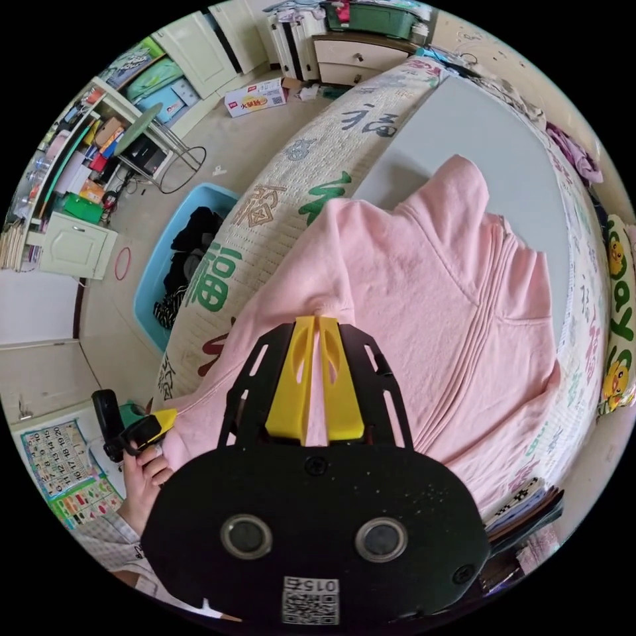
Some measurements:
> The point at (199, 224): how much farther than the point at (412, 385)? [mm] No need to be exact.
482 millimetres
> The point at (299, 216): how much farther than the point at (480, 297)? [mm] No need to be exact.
69 millimetres
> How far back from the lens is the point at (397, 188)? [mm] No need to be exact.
277 millimetres
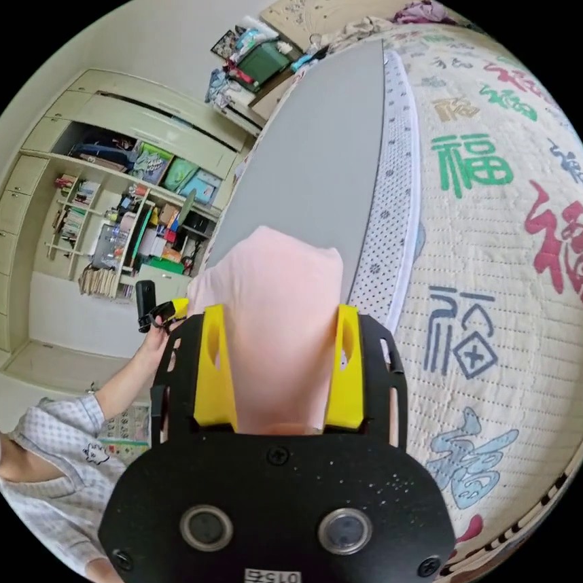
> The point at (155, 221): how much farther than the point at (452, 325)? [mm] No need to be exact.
2318 millimetres
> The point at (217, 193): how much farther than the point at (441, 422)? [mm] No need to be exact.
2555 millimetres
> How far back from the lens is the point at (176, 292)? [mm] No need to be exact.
2568 millimetres
